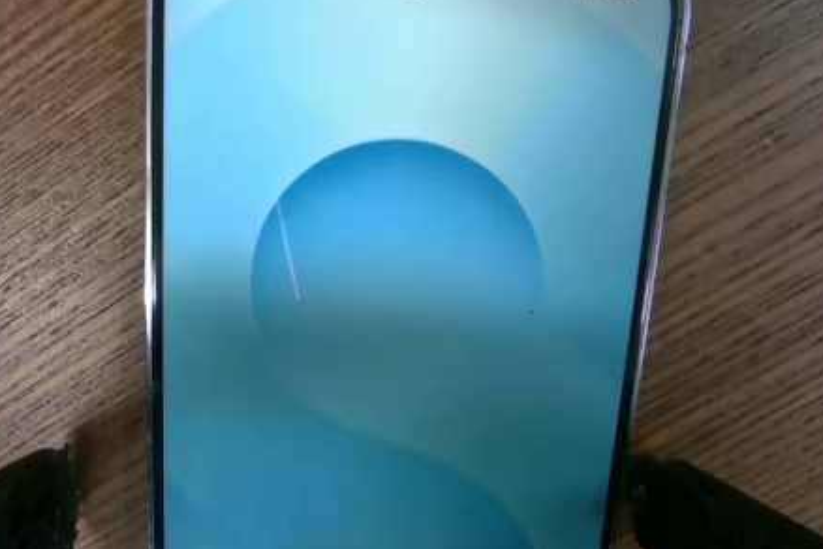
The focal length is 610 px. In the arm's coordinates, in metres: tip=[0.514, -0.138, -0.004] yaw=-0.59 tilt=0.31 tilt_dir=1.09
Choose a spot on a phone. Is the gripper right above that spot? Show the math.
Phone: at (412, 87)
Going straight down, the gripper lands at: (363, 484)
Error right in the picture ≈ 0.006 m
Error up in the picture ≈ 0.059 m
Picture right, in the arm's axes = (cos(yaw), sin(yaw)) = (cos(-0.59), sin(-0.59)) = (0.831, -0.556)
Picture up, in the arm's axes = (-sin(yaw), cos(yaw)) = (0.556, 0.831)
Move = error right × picture right + error up × picture up = 0.006 × (0.831, -0.556) + 0.059 × (0.556, 0.831) = (0.038, 0.046) m
Target = tip + move = (0.514, -0.138) + (0.038, 0.046) = (0.552, -0.092) m
Distance to move = √(0.038² + 0.046²) = 0.060 m
Lined up (within 0.02 m)? 0.060 ≥ 0.02, so no
